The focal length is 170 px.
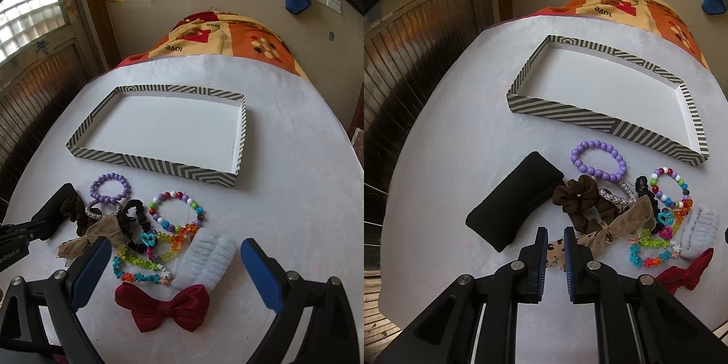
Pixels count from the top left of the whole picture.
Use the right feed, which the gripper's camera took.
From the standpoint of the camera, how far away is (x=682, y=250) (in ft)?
0.541

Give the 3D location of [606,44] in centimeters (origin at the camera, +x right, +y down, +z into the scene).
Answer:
(13.4, -32.4, 28.9)

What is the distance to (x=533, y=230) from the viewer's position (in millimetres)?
183

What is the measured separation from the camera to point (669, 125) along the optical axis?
0.242 metres

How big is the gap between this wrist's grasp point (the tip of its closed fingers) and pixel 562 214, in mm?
62

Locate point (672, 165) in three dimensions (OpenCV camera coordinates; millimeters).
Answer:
(196, -28, 216)

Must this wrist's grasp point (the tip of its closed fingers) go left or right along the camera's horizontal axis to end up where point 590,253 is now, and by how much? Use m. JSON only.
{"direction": "right", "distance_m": 0.017}

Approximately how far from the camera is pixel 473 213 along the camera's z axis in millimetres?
160

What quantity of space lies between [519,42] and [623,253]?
18.14 inches

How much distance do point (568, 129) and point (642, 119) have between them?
0.133 meters

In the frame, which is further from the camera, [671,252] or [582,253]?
[671,252]

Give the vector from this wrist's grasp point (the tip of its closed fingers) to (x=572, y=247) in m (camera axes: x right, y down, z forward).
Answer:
(0.007, -0.002, -0.036)

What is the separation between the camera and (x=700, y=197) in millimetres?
200

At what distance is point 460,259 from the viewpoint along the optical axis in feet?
0.555

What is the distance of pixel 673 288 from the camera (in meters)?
0.138

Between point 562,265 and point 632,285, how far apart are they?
0.095 m

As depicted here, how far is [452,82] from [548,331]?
433 millimetres

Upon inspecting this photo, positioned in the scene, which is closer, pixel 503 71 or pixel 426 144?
pixel 426 144

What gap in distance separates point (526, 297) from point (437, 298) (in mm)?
41

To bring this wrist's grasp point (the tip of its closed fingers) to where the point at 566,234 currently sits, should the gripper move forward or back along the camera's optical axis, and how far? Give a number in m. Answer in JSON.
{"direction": "back", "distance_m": 0.020}

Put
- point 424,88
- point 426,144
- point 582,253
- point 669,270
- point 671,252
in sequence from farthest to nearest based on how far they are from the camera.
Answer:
1. point 424,88
2. point 426,144
3. point 671,252
4. point 669,270
5. point 582,253

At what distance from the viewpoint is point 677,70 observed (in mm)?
287

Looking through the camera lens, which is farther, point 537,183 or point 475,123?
point 475,123

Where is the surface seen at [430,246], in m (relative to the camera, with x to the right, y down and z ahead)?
(-0.148, 0.079, 0.171)

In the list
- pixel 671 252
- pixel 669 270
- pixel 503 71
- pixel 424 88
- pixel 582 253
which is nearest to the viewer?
pixel 582 253

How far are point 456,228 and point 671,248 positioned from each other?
0.275 metres

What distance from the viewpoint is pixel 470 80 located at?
0.856ft
